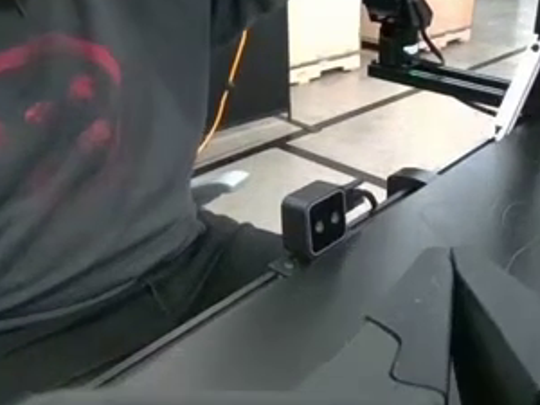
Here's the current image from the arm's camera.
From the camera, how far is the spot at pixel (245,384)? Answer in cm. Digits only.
34.7
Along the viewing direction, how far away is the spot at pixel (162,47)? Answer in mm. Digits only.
701
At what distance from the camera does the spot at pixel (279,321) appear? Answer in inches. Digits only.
15.5
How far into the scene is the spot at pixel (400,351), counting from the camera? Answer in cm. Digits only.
6.4
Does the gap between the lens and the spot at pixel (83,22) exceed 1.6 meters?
Nope
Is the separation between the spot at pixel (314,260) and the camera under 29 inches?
Yep
